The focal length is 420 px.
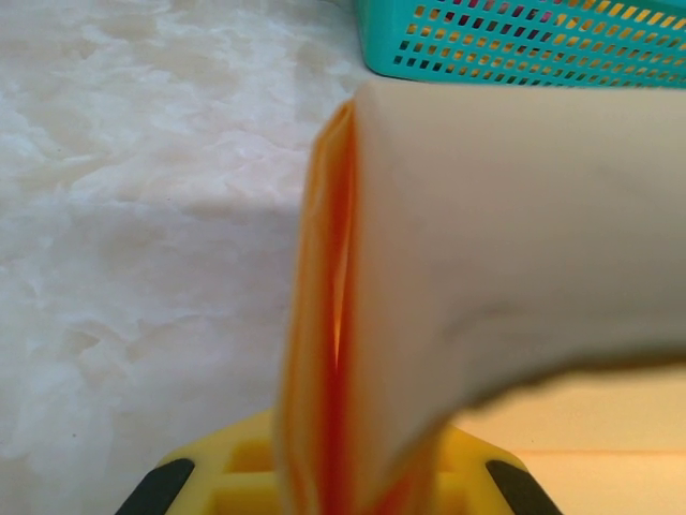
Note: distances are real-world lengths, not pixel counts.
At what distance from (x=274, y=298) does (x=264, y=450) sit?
0.134 m

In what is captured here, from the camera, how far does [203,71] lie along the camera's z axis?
290 mm

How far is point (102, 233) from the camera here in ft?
0.671

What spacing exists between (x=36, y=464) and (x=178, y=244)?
0.105m

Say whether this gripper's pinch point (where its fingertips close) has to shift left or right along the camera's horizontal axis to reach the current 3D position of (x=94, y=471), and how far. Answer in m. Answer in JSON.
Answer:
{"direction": "left", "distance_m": 0.088}

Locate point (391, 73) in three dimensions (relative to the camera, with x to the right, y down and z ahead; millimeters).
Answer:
(43, -145, 325)

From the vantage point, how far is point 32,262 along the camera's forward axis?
0.189 meters

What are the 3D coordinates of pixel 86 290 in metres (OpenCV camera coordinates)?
(-0.111, 0.013, 0.187)

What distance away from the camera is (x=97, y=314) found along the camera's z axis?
0.182m

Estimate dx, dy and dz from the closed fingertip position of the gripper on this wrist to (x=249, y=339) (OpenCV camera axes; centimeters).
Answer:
(-4.0, 0.1, 9.6)

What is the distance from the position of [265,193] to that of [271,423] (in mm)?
180

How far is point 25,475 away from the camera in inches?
5.74

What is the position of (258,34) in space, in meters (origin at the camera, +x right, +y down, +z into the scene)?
(-0.060, -0.177, 0.329)

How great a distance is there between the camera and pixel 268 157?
256 mm

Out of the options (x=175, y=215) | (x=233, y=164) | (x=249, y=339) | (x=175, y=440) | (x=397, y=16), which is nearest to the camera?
(x=175, y=440)

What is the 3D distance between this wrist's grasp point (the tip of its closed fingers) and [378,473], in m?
0.035

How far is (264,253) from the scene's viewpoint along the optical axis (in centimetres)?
21.7

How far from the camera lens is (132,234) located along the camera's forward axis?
0.208 metres

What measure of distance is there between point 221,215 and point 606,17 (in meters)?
0.283

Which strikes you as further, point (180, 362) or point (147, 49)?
point (147, 49)

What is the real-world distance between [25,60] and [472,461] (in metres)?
0.329

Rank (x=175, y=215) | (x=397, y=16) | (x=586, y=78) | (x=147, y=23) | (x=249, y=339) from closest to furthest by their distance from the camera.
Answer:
1. (x=249, y=339)
2. (x=175, y=215)
3. (x=397, y=16)
4. (x=147, y=23)
5. (x=586, y=78)

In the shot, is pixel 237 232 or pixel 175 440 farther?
pixel 237 232

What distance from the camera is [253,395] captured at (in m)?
0.177

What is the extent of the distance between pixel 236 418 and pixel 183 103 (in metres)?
0.199

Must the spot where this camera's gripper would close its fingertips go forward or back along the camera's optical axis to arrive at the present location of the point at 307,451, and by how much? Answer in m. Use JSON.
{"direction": "back", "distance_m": 0.026}
